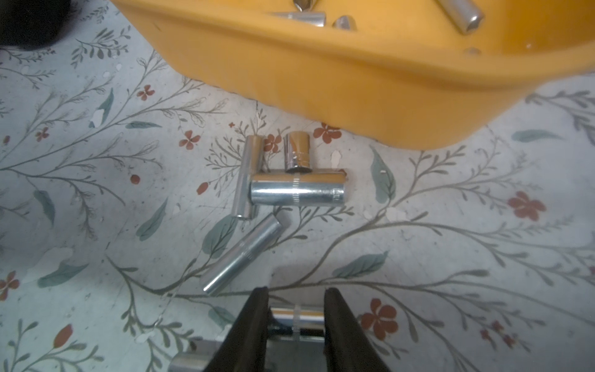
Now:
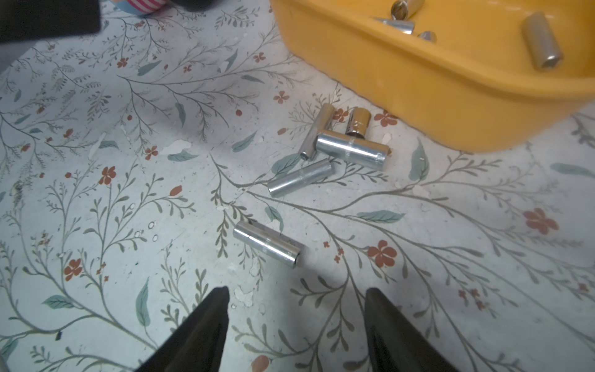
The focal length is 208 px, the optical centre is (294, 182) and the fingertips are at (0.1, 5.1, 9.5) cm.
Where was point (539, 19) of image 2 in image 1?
out of view
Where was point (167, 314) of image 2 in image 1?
out of view
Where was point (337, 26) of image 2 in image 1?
[223, 35]
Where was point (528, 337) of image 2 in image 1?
[570, 360]
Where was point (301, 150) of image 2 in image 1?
[235, 210]
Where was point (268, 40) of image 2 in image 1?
[152, 67]
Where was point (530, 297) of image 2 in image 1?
[552, 306]
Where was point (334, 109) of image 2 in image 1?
[262, 138]
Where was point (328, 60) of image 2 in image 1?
[233, 80]
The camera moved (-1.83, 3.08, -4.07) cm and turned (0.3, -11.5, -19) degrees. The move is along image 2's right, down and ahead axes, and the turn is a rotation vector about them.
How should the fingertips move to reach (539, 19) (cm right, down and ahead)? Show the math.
Same point in image 1: out of view, so can't triangulate
Depth by eye ≈ 15.7 cm
Right of the camera ≈ 18.6 cm
Down from the camera ≈ -11.4 cm
From the fingertips = (right, down, depth) - fingertips = (18.6, -11.4, 15.7) - (0.1, 5.1, 9.5) = (18.5, -16.5, 6.2) cm
Between the fingers? no
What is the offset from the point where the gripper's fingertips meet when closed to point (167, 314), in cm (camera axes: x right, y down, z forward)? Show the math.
Same point in image 1: out of view, so can't triangulate
Depth by eye ≈ 14.0 cm
Right of the camera ≈ -8.6 cm
Down from the camera ≈ 8.3 cm
From the fingertips = (right, down, depth) - fingertips = (-8.6, 8.3, 14.0) - (0.1, 5.1, 9.5) = (-8.7, 3.2, 4.5) cm
Between the fingers? no
